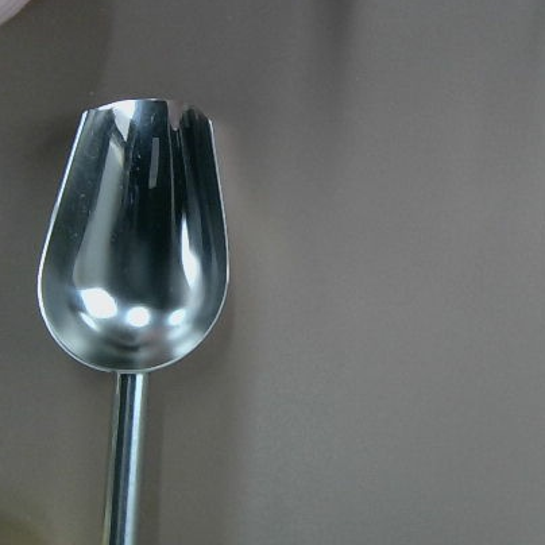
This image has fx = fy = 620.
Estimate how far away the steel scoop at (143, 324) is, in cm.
31.0
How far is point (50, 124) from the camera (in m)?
0.347
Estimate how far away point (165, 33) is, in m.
0.344
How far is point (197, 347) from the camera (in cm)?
35.5
